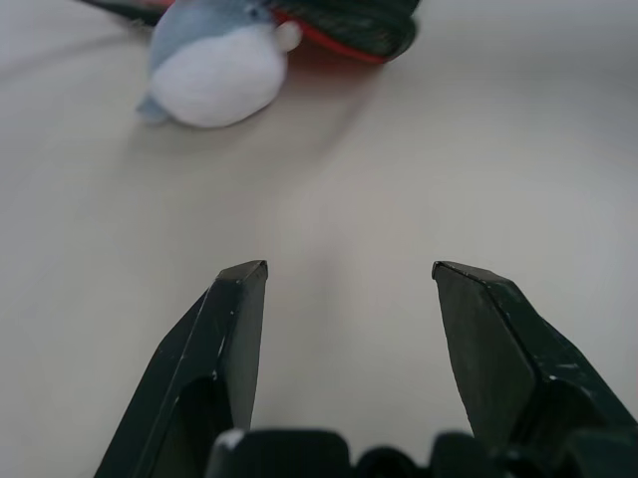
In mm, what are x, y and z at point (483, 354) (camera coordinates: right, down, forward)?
(32, 22, 75)

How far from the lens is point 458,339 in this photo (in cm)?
8.9

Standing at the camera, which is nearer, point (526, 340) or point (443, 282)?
point (526, 340)

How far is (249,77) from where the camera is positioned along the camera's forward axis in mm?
210

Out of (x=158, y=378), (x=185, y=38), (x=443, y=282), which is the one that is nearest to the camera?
(x=158, y=378)

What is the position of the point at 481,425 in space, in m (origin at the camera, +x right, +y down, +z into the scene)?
(0.031, 0.036, 0.075)

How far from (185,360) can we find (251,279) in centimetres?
2.5

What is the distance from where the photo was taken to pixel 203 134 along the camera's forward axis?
235mm

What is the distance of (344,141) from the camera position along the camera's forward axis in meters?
0.224

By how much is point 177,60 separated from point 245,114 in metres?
0.045

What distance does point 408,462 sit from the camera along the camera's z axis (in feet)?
0.180

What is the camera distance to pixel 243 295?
76 millimetres

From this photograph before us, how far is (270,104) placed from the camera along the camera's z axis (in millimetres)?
239

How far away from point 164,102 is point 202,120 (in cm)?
2.2

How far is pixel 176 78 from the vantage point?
8.03 inches

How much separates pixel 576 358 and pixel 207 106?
20.7cm

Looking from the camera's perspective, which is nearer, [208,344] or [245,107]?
[208,344]

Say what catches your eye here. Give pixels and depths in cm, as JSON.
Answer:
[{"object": "white-and-blue plush", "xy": [214, 71], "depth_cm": 20.4}]
